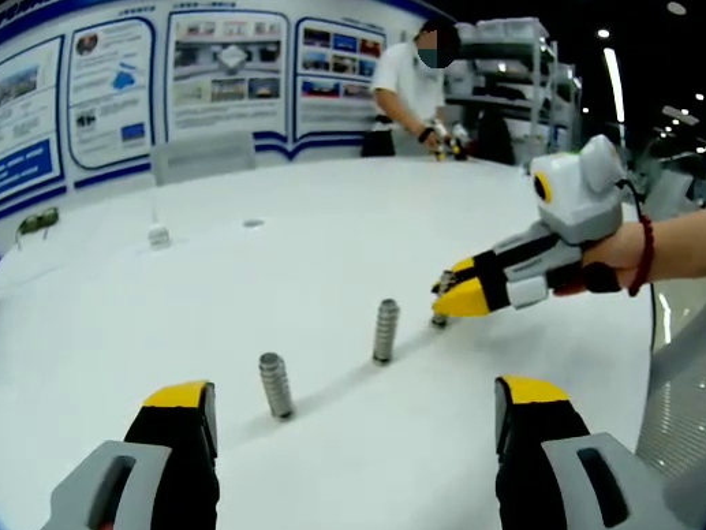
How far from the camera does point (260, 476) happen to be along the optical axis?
13.4 cm

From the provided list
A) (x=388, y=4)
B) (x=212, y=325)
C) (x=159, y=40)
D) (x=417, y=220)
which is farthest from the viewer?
(x=388, y=4)

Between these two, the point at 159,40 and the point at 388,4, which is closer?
the point at 159,40

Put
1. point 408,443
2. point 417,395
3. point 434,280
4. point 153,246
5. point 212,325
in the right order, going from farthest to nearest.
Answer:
1. point 153,246
2. point 434,280
3. point 212,325
4. point 417,395
5. point 408,443

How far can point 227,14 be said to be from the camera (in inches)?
53.36

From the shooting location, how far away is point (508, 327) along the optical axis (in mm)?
262

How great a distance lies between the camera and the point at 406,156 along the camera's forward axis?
1454mm

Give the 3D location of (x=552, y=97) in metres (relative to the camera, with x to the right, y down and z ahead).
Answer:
(2.199, -1.780, 2.206)

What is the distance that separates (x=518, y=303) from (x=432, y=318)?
0.093 meters

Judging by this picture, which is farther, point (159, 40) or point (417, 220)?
point (159, 40)

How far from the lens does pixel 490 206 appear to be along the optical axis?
0.654m

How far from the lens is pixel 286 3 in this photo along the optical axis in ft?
5.059

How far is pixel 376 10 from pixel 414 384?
310.1 centimetres

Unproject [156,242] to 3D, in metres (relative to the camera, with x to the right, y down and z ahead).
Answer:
(-0.305, -0.031, 0.374)

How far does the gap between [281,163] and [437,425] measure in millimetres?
2379

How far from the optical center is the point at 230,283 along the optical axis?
1.056 ft

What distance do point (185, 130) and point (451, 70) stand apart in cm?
252.4

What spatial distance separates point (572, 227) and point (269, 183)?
0.777 m

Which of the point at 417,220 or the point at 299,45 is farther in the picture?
the point at 299,45

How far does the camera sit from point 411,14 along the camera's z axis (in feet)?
7.223

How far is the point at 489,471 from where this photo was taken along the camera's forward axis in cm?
13.4

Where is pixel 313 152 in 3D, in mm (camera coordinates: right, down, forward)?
(-345, -978, 2372)

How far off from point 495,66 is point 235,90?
316.5 centimetres
